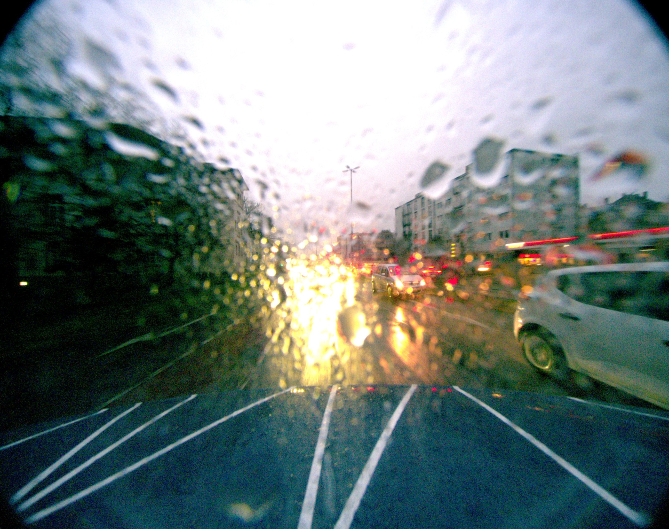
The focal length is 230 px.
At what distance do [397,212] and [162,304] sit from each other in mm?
66131

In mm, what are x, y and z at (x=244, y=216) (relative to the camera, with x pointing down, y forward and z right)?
(-7136, 32866, -12794)

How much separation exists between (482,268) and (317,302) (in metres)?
29.8

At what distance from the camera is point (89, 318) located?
7.90 meters

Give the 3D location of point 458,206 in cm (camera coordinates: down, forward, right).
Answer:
(-1169, 4542, 2376)

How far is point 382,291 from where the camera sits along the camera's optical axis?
1186cm

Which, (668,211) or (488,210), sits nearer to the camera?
(488,210)

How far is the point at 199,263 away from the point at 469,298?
27.0 m

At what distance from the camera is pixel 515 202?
34.6 m

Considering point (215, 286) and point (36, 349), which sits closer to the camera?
point (36, 349)

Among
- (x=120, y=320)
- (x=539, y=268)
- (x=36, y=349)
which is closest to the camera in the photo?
(x=36, y=349)

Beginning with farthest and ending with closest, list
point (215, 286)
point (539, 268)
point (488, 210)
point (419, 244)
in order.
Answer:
point (419, 244)
point (488, 210)
point (539, 268)
point (215, 286)

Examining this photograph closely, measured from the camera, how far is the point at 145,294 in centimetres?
1276

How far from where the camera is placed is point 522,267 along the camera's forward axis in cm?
3429

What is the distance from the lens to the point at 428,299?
34.6 ft

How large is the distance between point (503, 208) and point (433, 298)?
3532cm

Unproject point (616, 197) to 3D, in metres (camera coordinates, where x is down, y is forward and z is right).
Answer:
(-19.20, 65.37, 78.27)

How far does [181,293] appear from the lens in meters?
15.4

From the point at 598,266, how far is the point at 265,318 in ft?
173

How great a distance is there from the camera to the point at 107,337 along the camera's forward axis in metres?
6.08

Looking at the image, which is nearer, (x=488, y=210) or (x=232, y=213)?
(x=232, y=213)

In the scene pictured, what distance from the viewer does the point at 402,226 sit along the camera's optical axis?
65876mm

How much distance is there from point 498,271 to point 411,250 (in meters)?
28.1
